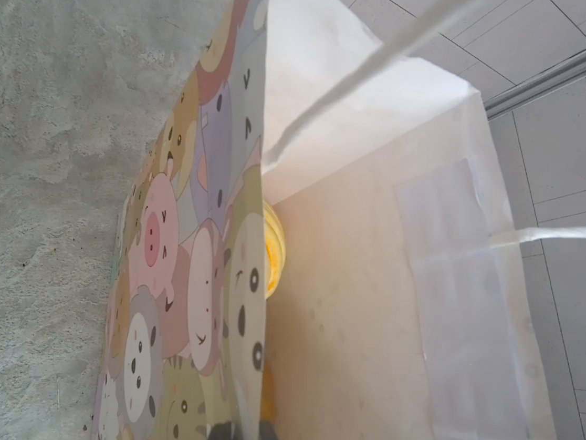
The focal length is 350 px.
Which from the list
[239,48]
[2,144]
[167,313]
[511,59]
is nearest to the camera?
[239,48]

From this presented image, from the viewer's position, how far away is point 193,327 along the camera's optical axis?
0.392ft

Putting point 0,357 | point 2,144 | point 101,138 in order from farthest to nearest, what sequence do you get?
point 101,138 > point 2,144 > point 0,357

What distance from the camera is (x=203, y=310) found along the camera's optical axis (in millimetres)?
112

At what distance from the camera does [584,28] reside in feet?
2.318

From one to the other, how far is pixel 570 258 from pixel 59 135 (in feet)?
2.833

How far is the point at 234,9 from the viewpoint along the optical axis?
11.0cm

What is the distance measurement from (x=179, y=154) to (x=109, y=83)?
0.250 meters

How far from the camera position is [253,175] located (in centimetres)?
9.3

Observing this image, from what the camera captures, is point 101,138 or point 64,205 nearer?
point 64,205

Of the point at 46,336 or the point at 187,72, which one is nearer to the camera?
the point at 46,336

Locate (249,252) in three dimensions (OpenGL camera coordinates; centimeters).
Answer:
(-1.2, -0.8, -8.9)

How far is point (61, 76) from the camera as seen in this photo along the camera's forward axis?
0.308 m

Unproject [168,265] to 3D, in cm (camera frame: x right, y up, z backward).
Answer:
(-5.7, -1.9, -15.1)

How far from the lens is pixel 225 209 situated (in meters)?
0.105

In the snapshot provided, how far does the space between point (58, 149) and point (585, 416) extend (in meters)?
0.907

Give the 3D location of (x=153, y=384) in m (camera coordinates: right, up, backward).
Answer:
(-0.063, -0.069, -0.148)

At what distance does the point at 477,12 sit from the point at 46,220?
0.698 meters

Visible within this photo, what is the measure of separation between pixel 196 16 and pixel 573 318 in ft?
2.642

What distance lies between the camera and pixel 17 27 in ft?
0.962

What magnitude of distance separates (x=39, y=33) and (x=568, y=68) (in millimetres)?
904

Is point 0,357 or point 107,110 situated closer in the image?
point 0,357

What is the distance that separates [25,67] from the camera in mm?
290
